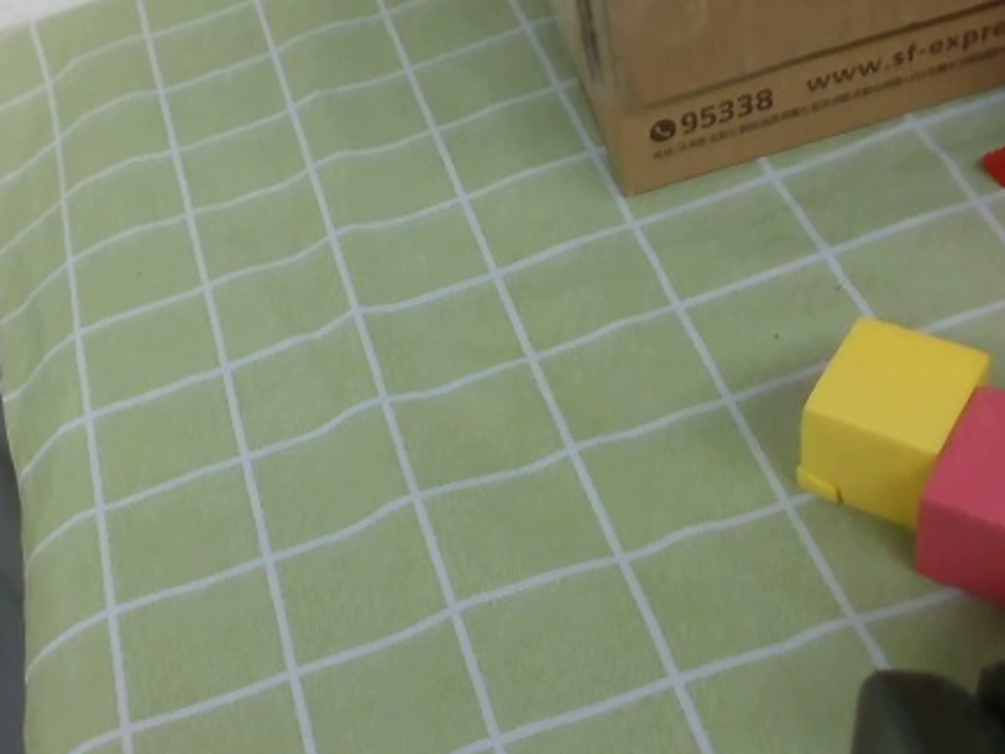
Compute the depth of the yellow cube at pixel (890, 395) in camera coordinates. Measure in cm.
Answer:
Approximately 35.6 centimeters
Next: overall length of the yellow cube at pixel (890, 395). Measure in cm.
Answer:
Approximately 4.9 centimeters
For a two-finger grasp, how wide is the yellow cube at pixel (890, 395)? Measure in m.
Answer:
Approximately 0.034 meters
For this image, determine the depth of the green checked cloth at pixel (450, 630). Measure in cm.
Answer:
Approximately 37.9 centimeters
